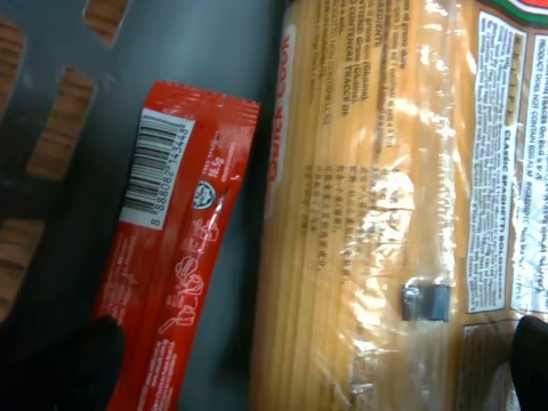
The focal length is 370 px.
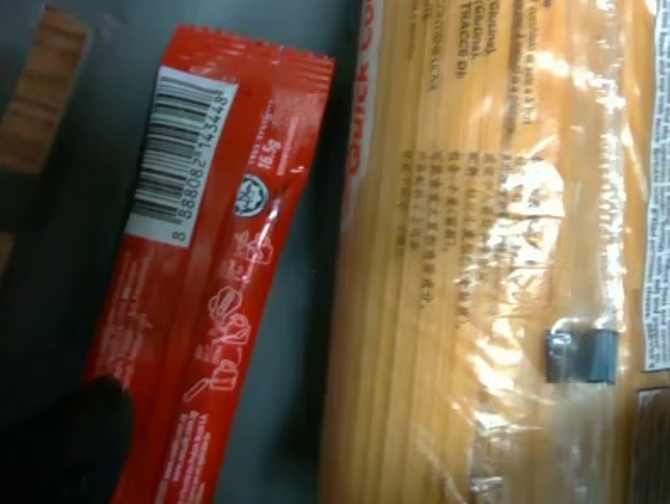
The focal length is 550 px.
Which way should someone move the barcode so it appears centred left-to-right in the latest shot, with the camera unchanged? right
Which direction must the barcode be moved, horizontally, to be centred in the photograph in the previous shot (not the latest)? right
